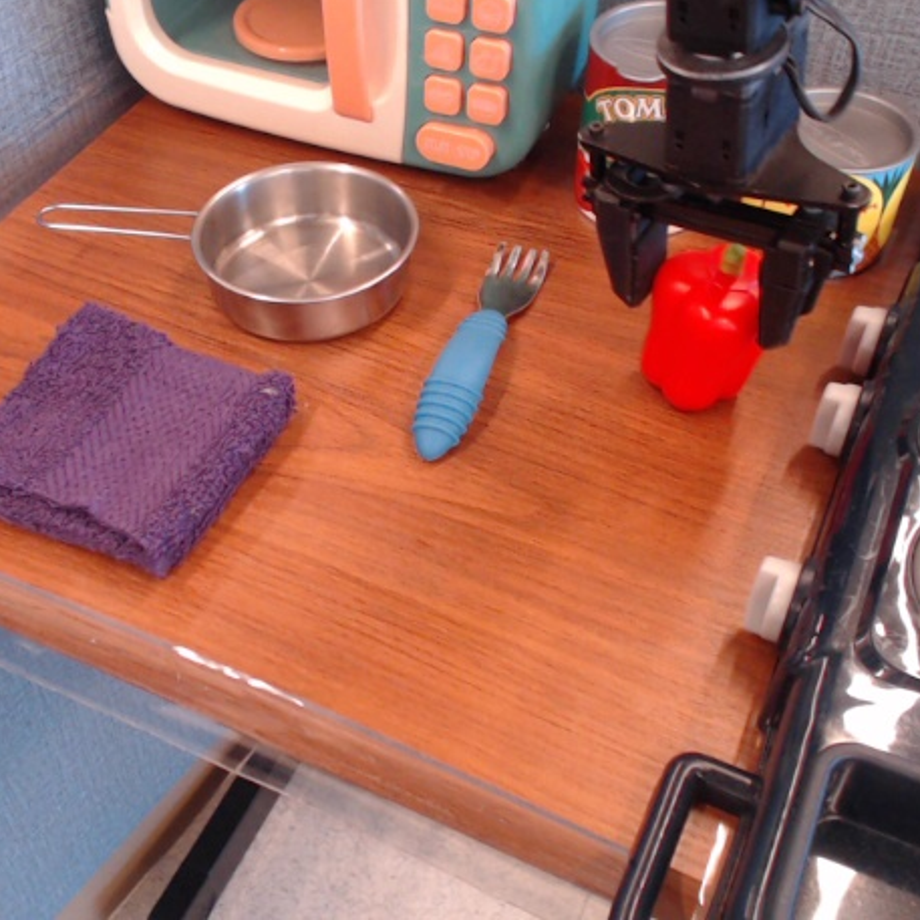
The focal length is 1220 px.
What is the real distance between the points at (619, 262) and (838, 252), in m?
0.08
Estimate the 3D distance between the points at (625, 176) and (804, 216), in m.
0.07
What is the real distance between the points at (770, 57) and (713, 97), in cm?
2.1
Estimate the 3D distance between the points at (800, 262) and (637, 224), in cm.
6.5
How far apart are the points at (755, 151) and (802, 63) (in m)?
0.04
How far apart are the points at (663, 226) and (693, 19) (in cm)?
10.7
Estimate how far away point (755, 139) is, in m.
0.40
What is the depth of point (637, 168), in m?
0.44
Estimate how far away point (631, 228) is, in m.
0.44
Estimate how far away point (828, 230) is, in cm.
40.5
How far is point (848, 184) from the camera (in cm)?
39.5
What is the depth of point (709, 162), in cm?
40.4
